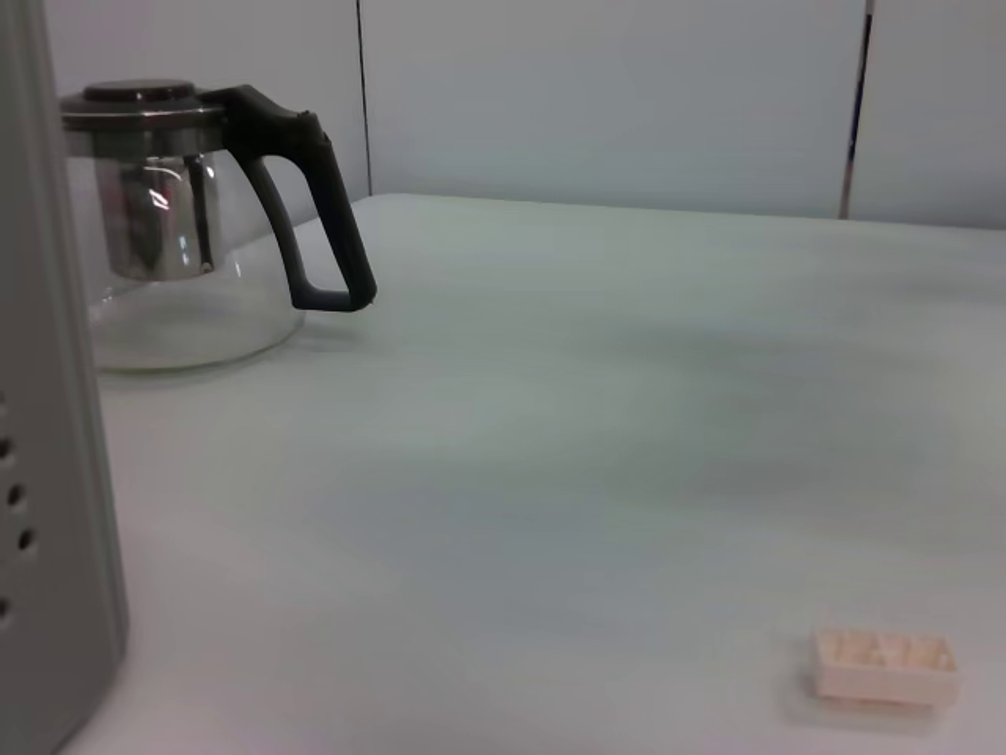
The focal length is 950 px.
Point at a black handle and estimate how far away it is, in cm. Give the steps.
Position in the image: (260, 129)
Opposite edges: (250, 86), (350, 310)
Span in pixels = sqrt((350 - 250)^2 + (310 - 86)^2) = 245 px
Real span ≈ 10.8 cm
Depth = focal length * real span / span in pixels = 950 * 10.8 / 245 = 41.9 cm
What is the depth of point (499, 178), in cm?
79.9
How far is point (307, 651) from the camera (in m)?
0.256
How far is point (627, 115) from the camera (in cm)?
74.4
